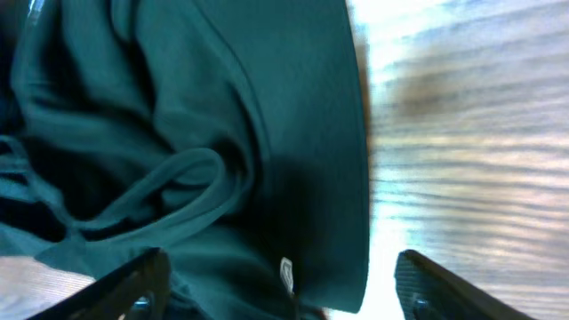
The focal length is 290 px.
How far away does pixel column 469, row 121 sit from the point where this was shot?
129 millimetres.

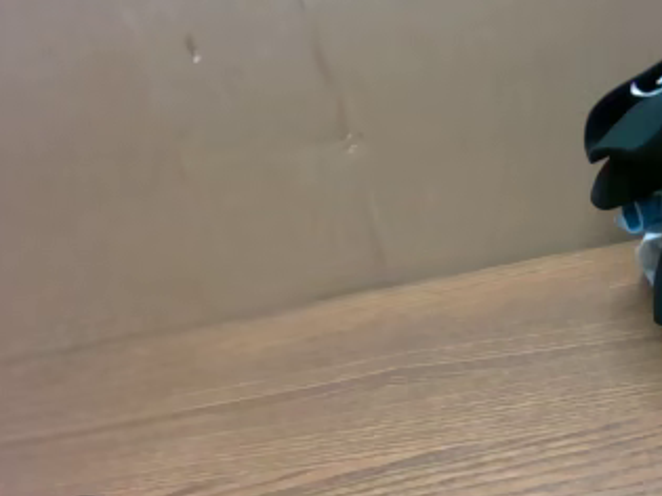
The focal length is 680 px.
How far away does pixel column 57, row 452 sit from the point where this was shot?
552 millimetres.

